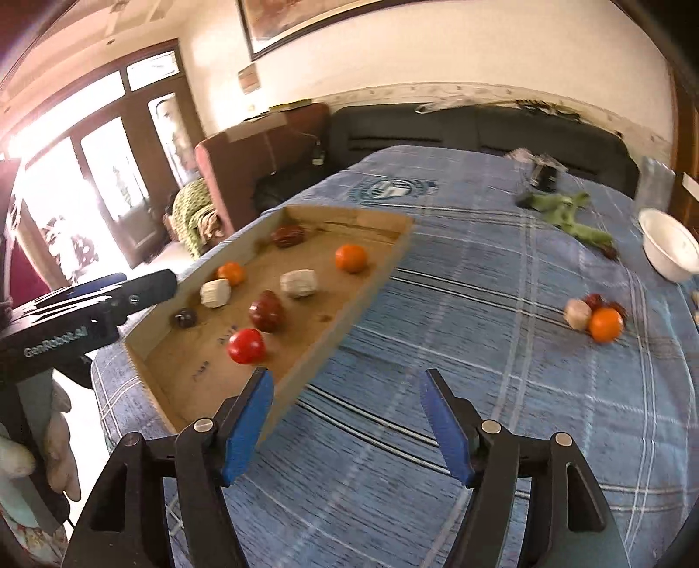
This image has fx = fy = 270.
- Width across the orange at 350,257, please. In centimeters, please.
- My estimate is 3.3 centimeters.
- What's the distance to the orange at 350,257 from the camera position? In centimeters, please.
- The camera is 27.5 centimeters from the orange at 350,257.
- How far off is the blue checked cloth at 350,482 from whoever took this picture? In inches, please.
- 5.6 inches from the camera.
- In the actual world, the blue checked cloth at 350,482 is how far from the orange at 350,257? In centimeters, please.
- Somewhere around 20.7 centimeters.
